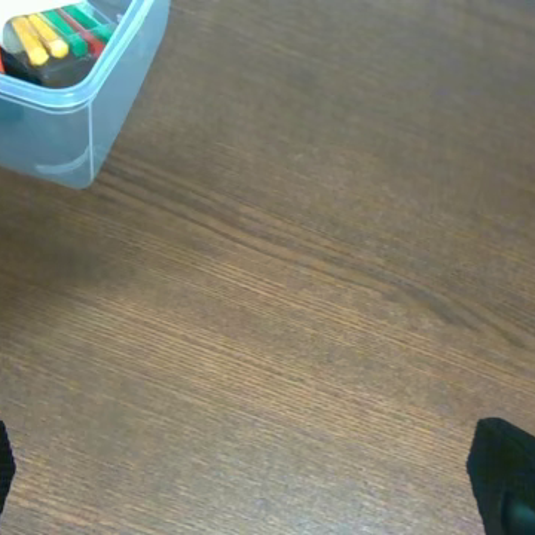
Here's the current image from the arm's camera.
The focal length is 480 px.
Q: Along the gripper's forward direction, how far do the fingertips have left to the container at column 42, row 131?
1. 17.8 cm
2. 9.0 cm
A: 1. 17.8 cm
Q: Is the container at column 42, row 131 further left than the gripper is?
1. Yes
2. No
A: 1. Yes
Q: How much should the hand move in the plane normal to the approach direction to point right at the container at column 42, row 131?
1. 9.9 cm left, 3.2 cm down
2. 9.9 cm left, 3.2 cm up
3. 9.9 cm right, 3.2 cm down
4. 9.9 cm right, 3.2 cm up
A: 2. 9.9 cm left, 3.2 cm up
